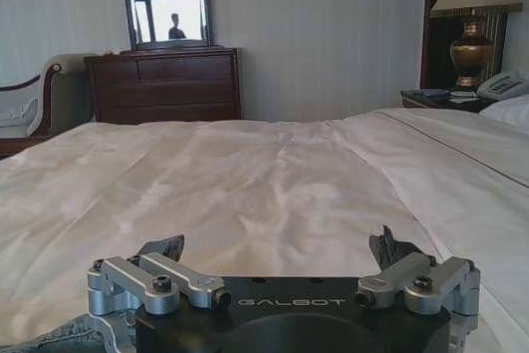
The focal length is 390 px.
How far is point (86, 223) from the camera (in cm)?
69.0
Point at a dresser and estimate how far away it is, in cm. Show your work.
Pixel: (191, 83)
Endpoints: (92, 89), (238, 82)
Size in pixels = sqrt((238 - 92)**2 + (89 - 82)**2) = 146 px
True size ~ 113.5 cm
Distance from the camera = focal length * true size / size in pixels = 390 * 113.5 / 146 = 303.2 cm
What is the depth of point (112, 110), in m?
3.047
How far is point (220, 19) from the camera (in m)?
3.313
